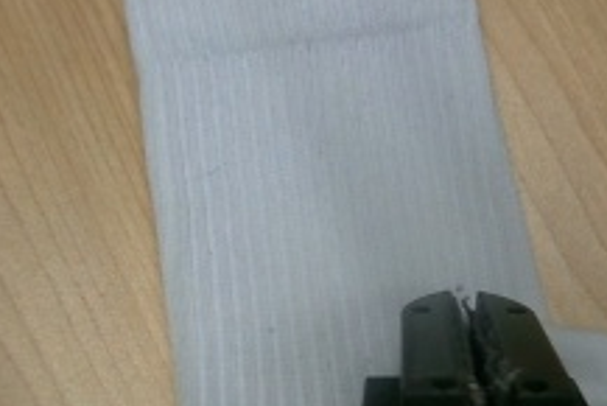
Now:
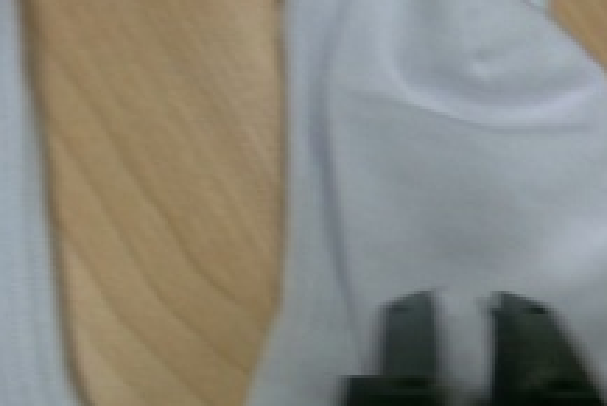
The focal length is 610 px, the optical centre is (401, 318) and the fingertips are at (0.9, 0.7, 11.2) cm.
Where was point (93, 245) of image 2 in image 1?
[551, 201]
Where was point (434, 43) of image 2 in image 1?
out of view
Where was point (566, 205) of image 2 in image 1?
out of view
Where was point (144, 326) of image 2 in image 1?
[597, 287]
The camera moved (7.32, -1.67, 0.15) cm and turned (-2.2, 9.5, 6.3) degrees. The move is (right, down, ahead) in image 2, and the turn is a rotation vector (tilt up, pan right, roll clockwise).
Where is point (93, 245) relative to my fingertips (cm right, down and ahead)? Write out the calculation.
Same point in image 1: (551, 201)
Lens distortion: small
Corrected for the turn = (551, 201) rotated by (2.2, -9.5, -6.3) degrees = (433, 170)
Parallax in x = 433 − 93 = 340 px
Pixels from centre = 433 − 401 = 32 px
Depth = (focal length × move right − pixels from centre × move ahead) ÷ parallax = (610 × 7.32 − 32 × 0.15) ÷ 340 = (4465.2 − 4.8) ÷ 340 = 4460.4 ÷ 340 = 13.1 cm
Right of the camera = (x − centre x) × depth ÷ focal length = (93 − 401) × 13.1 ÷ 610 = -6.6 cm
Down from the camera = (y − centre y) × depth ÷ focal length = (245 − 318) × 13.1 ÷ 610 = -1.6 cm
Offset = (right, down, depth) − fingertips = (-6.6, -1.6, 13.1) − (0.9, 0.7, 11.2) = (-7.5, -2.3, 1.9) cm
Between the fingers? no
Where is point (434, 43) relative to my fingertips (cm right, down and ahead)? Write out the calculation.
Same point in image 1: out of view, so can't triangulate
Depth by eye ≈ 13.6 cm
Right of the camera = (x − centre x) × depth ÷ focal length = (434 − 401) × 13.6 ÷ 610 = 0.7 cm
Down from the camera = (y − centre y) × depth ÷ focal length = (43 − 318) × 13.6 ÷ 610 = -6.1 cm
Offset = (right, down, depth) − fingertips = (0.7, -6.1, 13.6) − (0.9, 0.7, 11.2) = (-0.2, -6.8, 2.4) cm
Between the fingers? no
